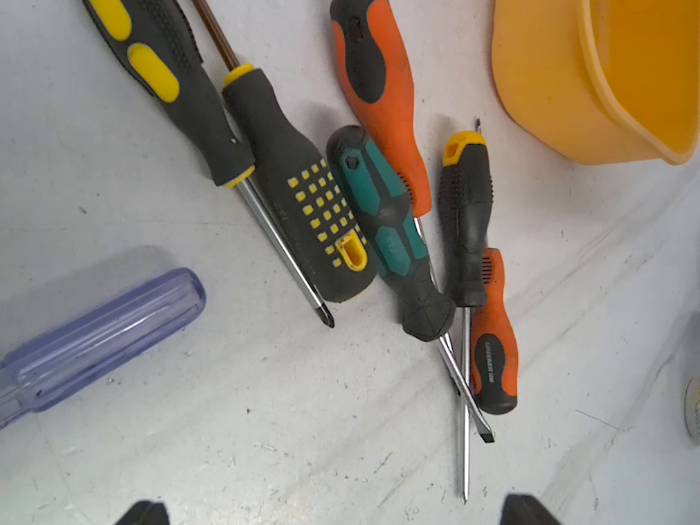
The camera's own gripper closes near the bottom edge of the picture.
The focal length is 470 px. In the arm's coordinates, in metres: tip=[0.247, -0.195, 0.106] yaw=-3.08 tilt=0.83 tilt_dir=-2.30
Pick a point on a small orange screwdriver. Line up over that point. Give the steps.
Small orange screwdriver: at (490, 338)
Going straight down, the gripper lands at: (163, 417)
Gap right in the image ≈ 0.164 m
Gap up in the image ≈ 0.018 m
Image right, in the arm's axes = (cos(yaw), sin(yaw)) = (cos(-3.08), sin(-3.08)) = (-0.998, -0.062)
Image up, in the arm's axes = (-sin(yaw), cos(yaw)) = (0.062, -0.998)
Move = gap right × image right + gap up × image up = 0.164 × (-0.998, -0.062) + 0.018 × (0.062, -0.998) = (-0.163, -0.028) m
Target = tip + move = (0.247, -0.195) + (-0.163, -0.028) = (0.084, -0.223) m
Length of the move = √((-0.163)² + (-0.028)²) = 0.165 m
Already lined up (within 0.02 m)? 0.165 ≥ 0.02, so no
